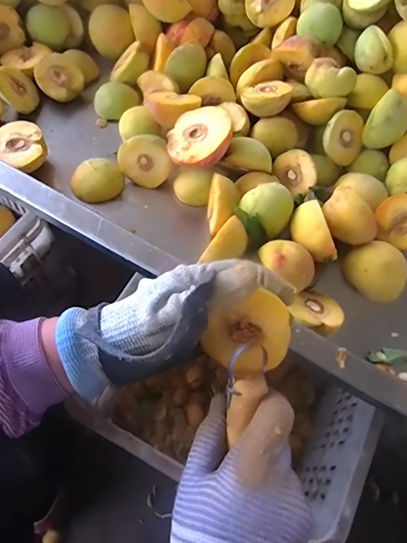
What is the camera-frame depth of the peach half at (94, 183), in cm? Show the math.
Edges: (69, 181), (124, 181)
True size across the view ≈ 6.4 cm
Apparent size = 124 − 69 = 55 px
Focal length ≈ 410 px
Distance from the camera = focal length × true size / apparent size = 410 × 6.4 / 55 = 47.7 cm
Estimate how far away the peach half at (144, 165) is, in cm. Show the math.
Edges: (117, 161), (172, 162)
True size across the view ≈ 6.4 cm
Apparent size = √((172 − 117)² + (162 − 161)²) = 55 px
Distance from the camera = focal length × true size / apparent size = 410 × 6.4 / 55 = 47.7 cm
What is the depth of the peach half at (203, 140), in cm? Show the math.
Edges: (166, 136), (232, 136)
True size across the view ≈ 7.2 cm
Apparent size = 232 − 166 = 66 px
Distance from the camera = focal length × true size / apparent size = 410 × 7.2 / 66 = 44.7 cm
